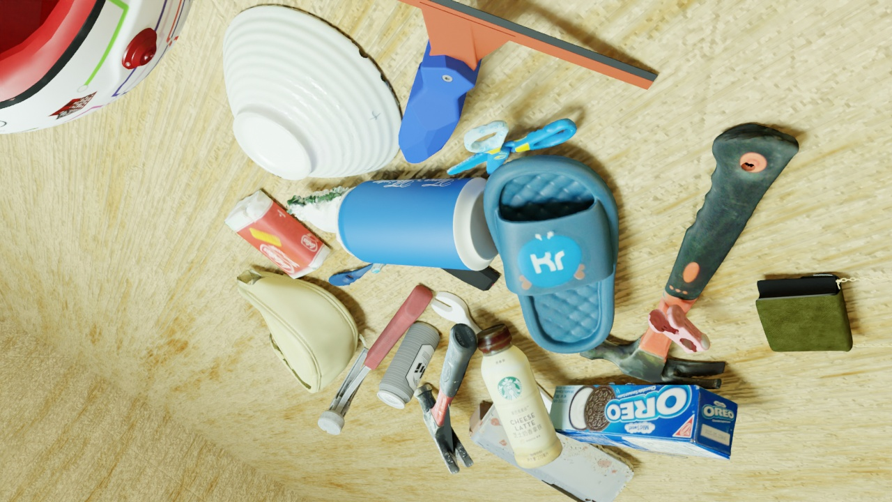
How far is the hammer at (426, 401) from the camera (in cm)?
83.1
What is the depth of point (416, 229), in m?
0.539
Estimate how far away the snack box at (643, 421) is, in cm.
68.8
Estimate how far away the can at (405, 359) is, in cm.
81.1
